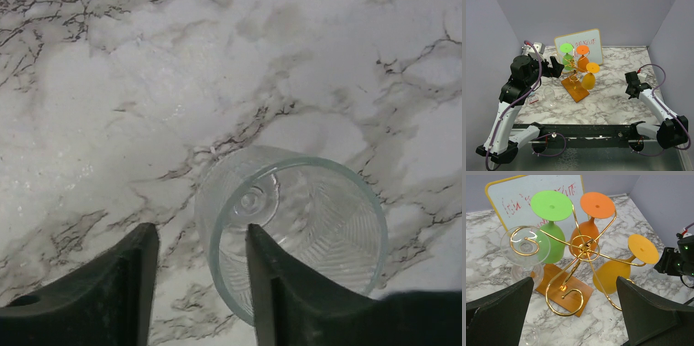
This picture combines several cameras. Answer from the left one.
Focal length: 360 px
What's the depth to pixel 124,161? (in millimetres) Tell me briefly.
Answer:
Roughly 223 mm from the viewpoint.
Pixel 386,275 is how far from pixel 320,153? (in millimetres) Tell me briefly.
Answer:
Best guess: 109 mm.
From the camera's viewpoint, is pixel 386,275 closer in than pixel 285,18? Reply YES or NO.
Answer:
NO
Tell me the distance between the camera and pixel 320,153. (in millimetres) Tell me briefly.
Answer:
Somewhere near 248 mm.
